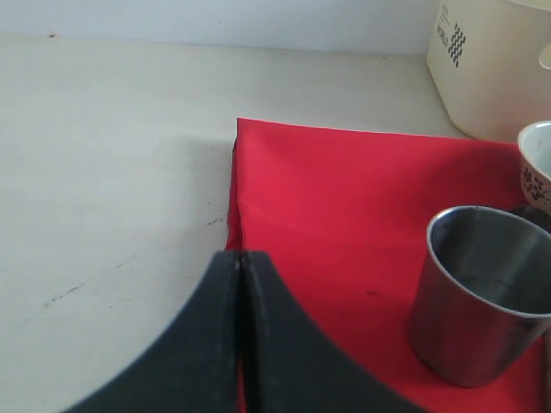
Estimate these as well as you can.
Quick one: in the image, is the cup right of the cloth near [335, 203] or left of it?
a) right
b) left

a

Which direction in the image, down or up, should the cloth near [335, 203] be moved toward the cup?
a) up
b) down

b

